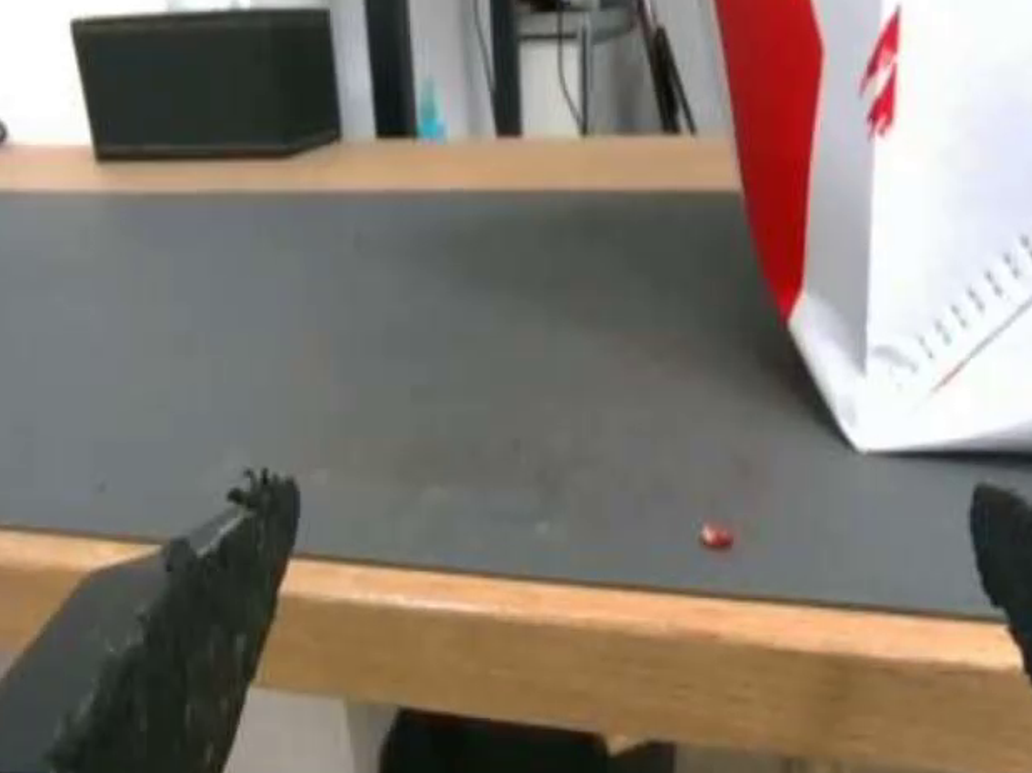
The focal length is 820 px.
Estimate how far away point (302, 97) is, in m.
0.777
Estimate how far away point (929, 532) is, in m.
0.223
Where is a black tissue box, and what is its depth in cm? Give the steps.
Position in the image: (234, 82)
Opposite edges: (84, 92), (333, 78)
Span in pixels = sqrt((333 - 84)^2 + (92 - 78)^2) = 249 px
True span ≈ 22.8 cm
Distance from the camera = focal length * true span / span in pixels = 820 * 22.8 / 249 = 75.1 cm
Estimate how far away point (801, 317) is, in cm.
27.2
